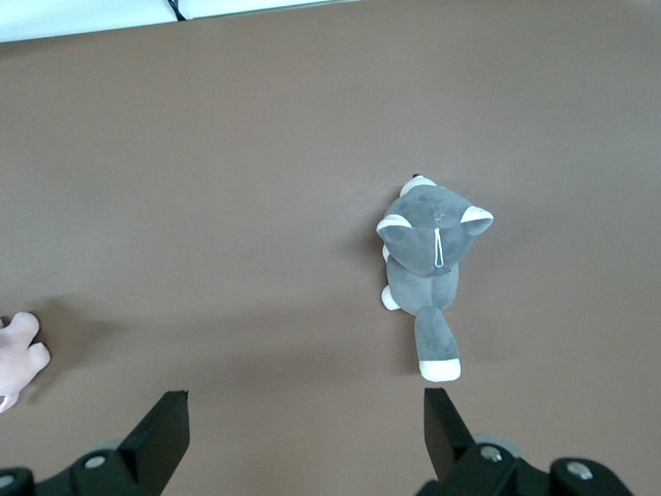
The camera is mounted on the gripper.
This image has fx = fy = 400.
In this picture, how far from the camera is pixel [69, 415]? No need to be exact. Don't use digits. six hundred forty-one millimetres
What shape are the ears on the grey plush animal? They are roughly triangular with rounded tips.
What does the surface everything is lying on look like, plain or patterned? Plain and smooth
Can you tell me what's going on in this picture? A grey and white plush animal lies on a plain brownish surface, with part of a pale pink plush at the left edge and two black gripper fingers at the bottom.
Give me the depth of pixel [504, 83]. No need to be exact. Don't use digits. six hundred eighteen millimetres
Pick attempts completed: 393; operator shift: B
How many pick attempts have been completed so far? 393 pick attempts
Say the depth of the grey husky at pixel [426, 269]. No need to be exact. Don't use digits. five hundred two millimetres
